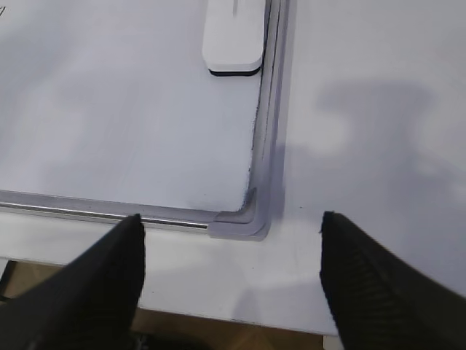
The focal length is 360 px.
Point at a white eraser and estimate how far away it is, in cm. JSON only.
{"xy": [235, 22], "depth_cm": 37.4}
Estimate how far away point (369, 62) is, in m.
0.384
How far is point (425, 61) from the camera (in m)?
0.377
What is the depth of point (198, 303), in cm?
29.1
